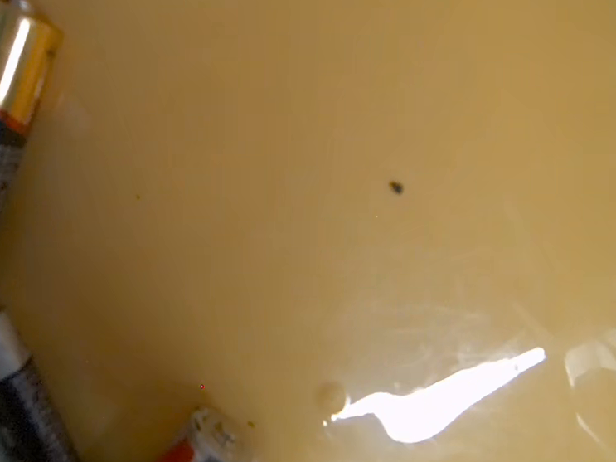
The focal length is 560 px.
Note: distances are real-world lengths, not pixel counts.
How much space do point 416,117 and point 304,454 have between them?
61 millimetres

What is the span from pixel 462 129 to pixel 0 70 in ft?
0.236

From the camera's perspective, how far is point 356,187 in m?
0.097

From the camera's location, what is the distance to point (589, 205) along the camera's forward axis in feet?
0.347

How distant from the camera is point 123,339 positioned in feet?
0.318

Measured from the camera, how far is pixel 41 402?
0.091 metres

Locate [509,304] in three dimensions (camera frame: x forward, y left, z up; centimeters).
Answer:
(10.6, -3.4, -1.3)

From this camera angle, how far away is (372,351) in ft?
0.343

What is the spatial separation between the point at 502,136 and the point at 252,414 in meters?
0.063

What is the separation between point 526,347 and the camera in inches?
4.29

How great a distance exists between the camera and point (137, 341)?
0.097m

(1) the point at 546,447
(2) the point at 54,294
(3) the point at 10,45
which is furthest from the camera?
(1) the point at 546,447

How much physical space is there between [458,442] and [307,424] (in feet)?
0.095

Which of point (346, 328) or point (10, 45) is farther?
point (346, 328)

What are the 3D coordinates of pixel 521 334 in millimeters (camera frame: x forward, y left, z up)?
(108, -37, -18)

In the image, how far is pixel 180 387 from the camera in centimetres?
10.1

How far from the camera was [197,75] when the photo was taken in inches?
3.51

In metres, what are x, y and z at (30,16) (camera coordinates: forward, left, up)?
(0.074, 0.039, 0.028)

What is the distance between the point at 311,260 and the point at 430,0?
0.043 metres

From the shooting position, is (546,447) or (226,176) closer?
(226,176)

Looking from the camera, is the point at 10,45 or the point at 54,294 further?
the point at 54,294

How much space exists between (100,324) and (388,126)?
0.193 ft

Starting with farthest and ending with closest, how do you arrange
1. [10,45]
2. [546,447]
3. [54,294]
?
[546,447]
[54,294]
[10,45]
